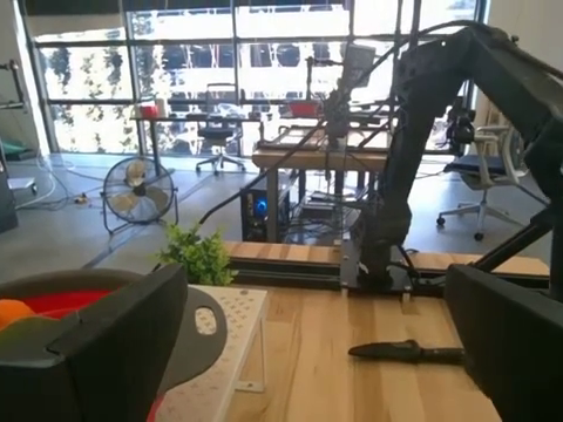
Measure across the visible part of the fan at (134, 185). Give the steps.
True span ≈ 57.1 cm
Edge pixels: (128, 158), (144, 223)
Span in pixels = sqrt((144 - 128)^2 + (223 - 158)^2) = 67 px
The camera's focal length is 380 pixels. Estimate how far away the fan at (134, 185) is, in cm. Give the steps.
Distance = focal length * true span / span in pixels = 380 * 57.1 / 67 = 323.9 cm
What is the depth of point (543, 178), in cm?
29.7
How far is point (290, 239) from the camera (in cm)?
254.0
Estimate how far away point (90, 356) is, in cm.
6.2
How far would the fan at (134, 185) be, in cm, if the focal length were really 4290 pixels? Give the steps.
Distance = focal length * true span / span in pixels = 4290 * 57.1 / 67 = 3656.1 cm
